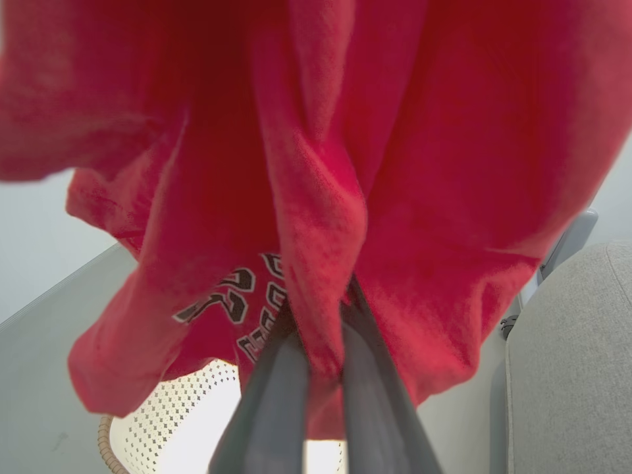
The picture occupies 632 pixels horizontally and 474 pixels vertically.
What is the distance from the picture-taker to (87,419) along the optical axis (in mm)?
518

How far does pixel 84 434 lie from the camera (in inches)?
19.81

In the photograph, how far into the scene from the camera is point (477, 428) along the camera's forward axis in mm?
513

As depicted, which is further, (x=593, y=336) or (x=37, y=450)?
(x=37, y=450)

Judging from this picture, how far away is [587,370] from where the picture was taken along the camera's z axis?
0.295 metres

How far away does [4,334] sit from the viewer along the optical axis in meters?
0.655

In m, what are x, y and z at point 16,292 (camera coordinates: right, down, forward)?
(-0.571, 0.106, 0.591)

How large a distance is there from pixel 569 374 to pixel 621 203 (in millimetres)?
493

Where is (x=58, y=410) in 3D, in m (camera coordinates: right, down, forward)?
(-0.444, 0.300, 0.535)

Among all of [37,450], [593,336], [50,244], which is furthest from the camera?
[50,244]

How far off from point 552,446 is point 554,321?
0.455 ft

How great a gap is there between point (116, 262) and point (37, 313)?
196 millimetres

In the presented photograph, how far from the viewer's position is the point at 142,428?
17.26 inches

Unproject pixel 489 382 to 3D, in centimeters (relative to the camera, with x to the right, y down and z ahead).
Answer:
(31.2, 26.3, 57.8)

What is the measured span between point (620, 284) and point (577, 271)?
2.34 inches

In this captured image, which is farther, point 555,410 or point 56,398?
point 56,398

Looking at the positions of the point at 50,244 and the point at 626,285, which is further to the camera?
the point at 50,244

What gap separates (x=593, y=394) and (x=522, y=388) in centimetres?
13.7

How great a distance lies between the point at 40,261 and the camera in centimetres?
62.0

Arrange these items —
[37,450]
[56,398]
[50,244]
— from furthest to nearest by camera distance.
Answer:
[50,244]
[56,398]
[37,450]

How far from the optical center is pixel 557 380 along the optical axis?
0.329 m

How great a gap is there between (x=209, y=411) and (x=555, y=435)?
1.553 feet

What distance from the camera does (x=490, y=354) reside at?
2.040ft
